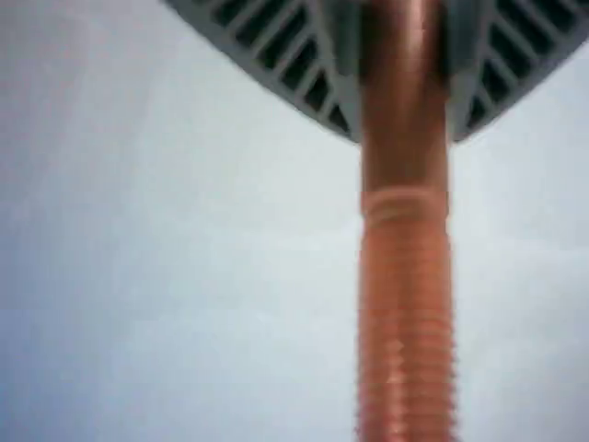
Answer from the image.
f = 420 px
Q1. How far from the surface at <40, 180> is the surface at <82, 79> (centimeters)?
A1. 4.9 centimeters

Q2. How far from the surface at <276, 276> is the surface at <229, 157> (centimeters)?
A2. 6.3 centimeters

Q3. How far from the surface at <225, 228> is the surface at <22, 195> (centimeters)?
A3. 8.6 centimeters

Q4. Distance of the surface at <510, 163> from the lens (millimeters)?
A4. 168 millimeters

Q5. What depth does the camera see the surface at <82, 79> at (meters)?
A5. 0.154 meters

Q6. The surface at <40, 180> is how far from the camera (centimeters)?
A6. 17.4 centimeters

